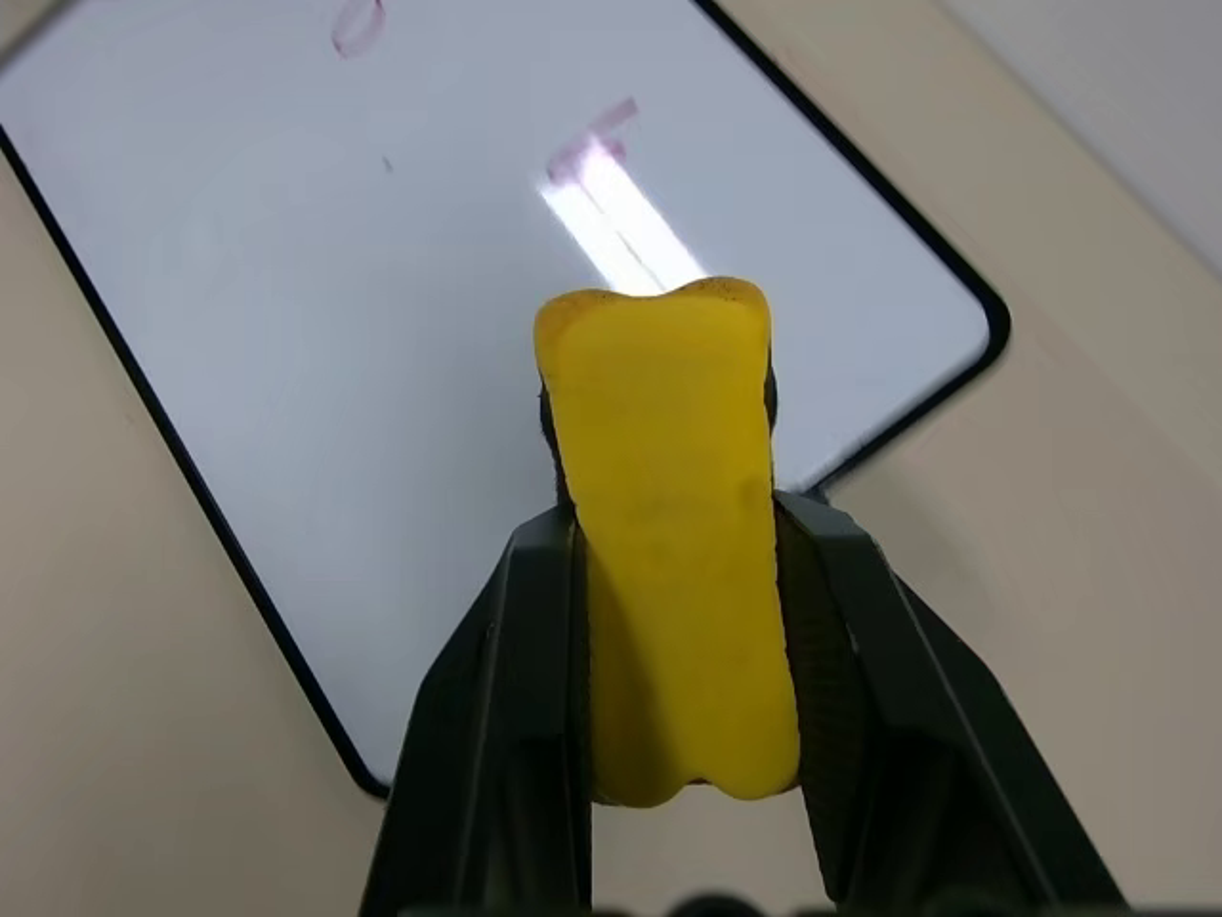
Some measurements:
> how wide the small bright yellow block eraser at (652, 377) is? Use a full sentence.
The small bright yellow block eraser at (652, 377) is approximately 2.2 cm in width.
